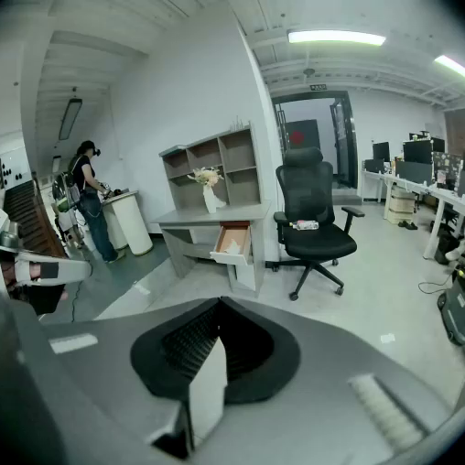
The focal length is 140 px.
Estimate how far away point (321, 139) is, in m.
2.907
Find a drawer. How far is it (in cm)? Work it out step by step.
Pixel: (228, 233)
Endpoints: (215, 244), (250, 246)
Apparent size = sqrt((250 - 215)^2 + (246 - 244)^2) = 35 px
Real size ≈ 21.9 cm
Depth = focal length * real size / apparent size = 140 * 21.9 / 35 = 87.6 cm
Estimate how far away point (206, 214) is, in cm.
101.6
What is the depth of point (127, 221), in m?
1.426
